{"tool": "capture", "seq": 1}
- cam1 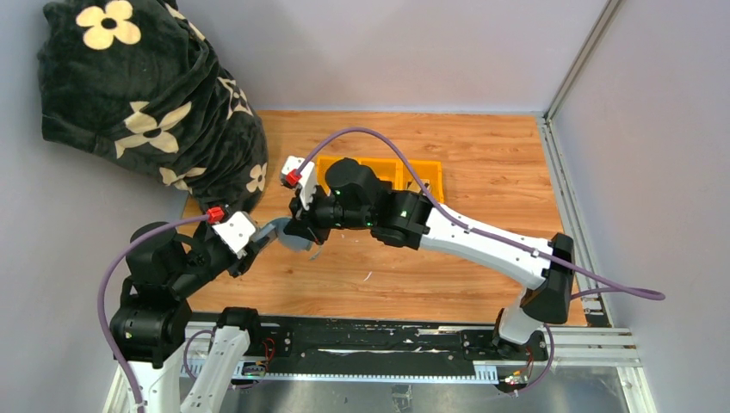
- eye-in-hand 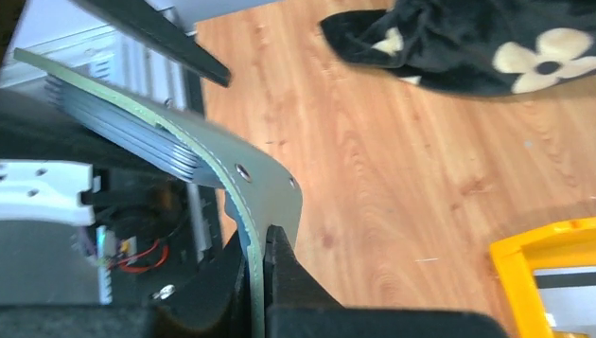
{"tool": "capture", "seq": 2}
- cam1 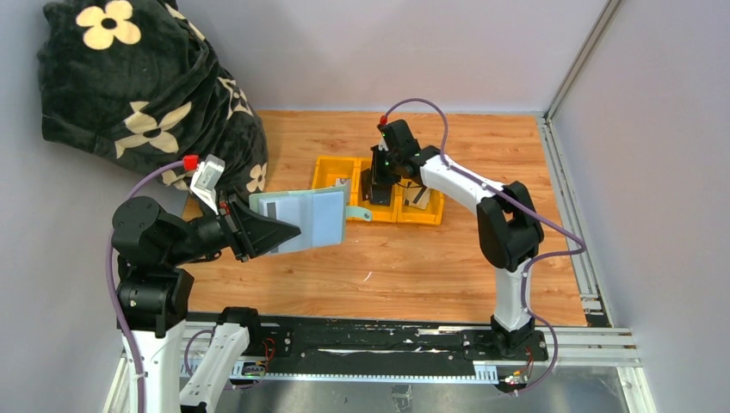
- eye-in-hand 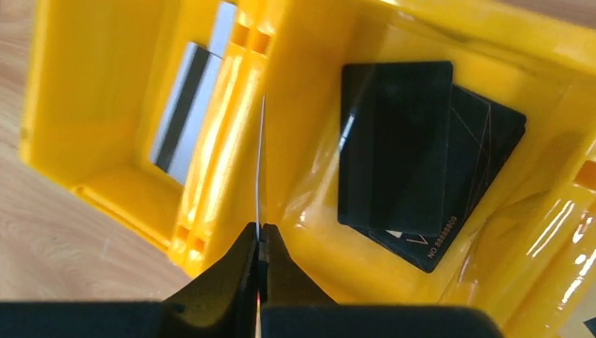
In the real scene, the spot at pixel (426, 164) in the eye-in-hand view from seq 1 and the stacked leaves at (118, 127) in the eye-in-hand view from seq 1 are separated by 39.6 cm, point to point.
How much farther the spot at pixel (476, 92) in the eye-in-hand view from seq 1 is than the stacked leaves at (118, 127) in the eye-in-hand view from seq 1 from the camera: 35.1 cm.
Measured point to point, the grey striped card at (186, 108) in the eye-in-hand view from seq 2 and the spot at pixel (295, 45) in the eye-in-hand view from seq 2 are 11.8 cm apart.
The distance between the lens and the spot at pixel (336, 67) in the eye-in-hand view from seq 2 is 20.7 cm.
